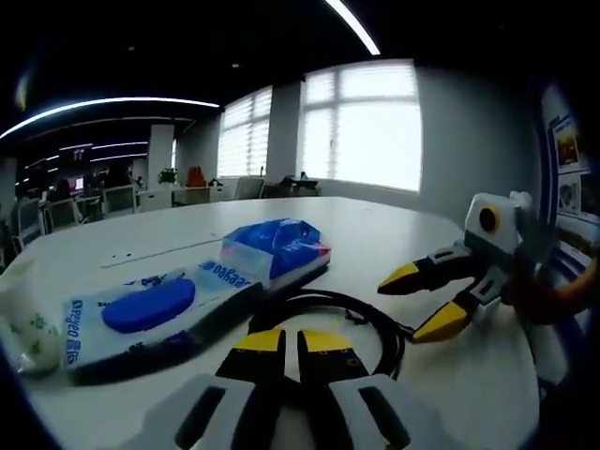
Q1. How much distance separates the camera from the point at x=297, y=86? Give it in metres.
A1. The depth of the point at x=297, y=86 is 2.46m.

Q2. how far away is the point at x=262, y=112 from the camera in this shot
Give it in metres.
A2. The z-distance from the camera to the point at x=262, y=112 is 3.07m.

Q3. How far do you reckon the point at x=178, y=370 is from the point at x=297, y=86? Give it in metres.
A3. Going straight from the point at x=178, y=370 to the point at x=297, y=86 covers 3.40m.

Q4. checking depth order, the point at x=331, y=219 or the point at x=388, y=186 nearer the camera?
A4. Between the point at x=331, y=219 and the point at x=388, y=186, the lens is nearest to the point at x=331, y=219.

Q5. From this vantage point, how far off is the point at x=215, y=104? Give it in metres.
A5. The point at x=215, y=104 has a depth from the camera of 3.48m.

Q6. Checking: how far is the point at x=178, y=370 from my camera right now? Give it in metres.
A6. The point at x=178, y=370 sits 0.10m from the camera.

